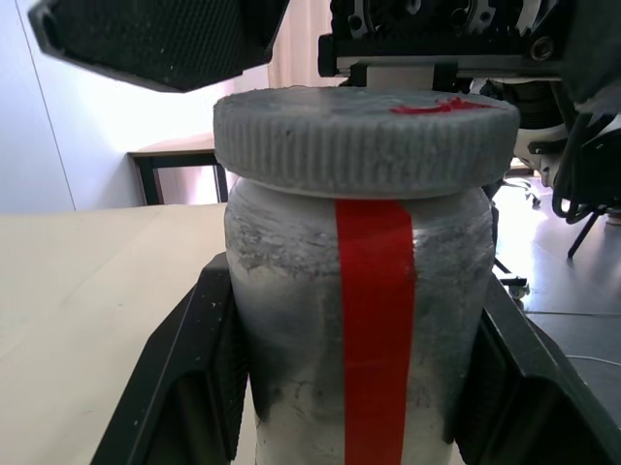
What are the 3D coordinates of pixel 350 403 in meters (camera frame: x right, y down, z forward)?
(0.007, 0.028, 0.062)

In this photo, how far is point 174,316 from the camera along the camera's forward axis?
67 mm

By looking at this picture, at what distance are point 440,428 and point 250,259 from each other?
45 millimetres

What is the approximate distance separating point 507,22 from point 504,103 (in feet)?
0.158

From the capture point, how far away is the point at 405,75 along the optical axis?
0.109 m

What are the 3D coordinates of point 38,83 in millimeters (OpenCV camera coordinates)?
(-627, -347, 871)

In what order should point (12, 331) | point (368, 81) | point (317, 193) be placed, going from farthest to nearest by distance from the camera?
point (12, 331)
point (368, 81)
point (317, 193)

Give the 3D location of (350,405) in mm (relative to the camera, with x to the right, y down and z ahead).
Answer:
(7, 28, 62)

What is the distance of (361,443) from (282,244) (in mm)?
38

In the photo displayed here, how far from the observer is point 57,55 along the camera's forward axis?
66mm

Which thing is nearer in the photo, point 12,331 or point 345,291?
point 345,291

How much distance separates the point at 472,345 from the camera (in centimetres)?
6.5

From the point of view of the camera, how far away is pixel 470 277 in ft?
0.194

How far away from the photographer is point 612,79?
8.2 cm

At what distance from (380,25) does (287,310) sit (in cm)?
8.5

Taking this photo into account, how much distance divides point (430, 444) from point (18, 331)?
0.407m

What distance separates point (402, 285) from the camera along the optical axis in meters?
0.055

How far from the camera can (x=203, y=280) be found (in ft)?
0.240

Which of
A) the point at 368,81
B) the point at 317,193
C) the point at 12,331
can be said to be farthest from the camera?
the point at 12,331

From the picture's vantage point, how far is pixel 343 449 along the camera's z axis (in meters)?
0.066

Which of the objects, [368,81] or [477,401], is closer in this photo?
[477,401]

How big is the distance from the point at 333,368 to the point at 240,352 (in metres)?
0.020
